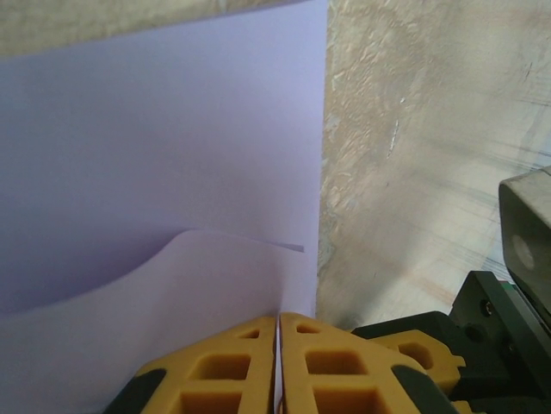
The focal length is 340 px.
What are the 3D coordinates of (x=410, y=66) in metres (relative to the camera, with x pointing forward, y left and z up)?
(0.096, -0.040, 0.040)

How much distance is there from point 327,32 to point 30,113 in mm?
53

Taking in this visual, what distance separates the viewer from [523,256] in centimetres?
9.5

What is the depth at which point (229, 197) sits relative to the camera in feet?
0.21

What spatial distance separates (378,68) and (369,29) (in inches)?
0.46

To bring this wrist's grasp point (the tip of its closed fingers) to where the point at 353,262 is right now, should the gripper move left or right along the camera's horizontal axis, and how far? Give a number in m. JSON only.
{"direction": "right", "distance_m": 0.030}

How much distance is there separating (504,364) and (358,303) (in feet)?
0.18

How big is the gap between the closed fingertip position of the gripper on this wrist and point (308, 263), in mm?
20

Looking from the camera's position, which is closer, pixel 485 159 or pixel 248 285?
pixel 248 285

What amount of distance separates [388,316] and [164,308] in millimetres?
179

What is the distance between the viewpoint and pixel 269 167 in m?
0.07

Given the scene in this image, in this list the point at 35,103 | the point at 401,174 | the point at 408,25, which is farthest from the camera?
the point at 401,174

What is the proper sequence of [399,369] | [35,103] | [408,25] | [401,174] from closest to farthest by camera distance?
1. [35,103]
2. [399,369]
3. [408,25]
4. [401,174]

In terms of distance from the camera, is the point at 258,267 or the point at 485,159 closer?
the point at 258,267

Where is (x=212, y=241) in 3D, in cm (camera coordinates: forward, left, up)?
(6.4, 1.1, -0.7)

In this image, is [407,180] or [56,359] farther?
[407,180]

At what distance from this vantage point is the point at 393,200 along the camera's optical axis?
129 mm

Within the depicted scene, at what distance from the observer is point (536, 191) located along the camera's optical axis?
0.08 metres

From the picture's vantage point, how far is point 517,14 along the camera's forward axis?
0.15m

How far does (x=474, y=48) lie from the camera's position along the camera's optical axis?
129 mm

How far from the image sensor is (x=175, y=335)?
0.07m

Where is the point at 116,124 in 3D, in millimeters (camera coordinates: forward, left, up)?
(43, 20, 10)

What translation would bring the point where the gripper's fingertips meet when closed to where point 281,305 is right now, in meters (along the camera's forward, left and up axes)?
(-0.001, -0.002, 0.007)

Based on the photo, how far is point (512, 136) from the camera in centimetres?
27.5

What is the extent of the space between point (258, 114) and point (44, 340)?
48 mm

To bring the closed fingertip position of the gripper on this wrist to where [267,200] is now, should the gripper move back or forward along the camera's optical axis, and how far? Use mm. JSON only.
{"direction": "back", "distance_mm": 22}

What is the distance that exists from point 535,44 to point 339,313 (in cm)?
20.4
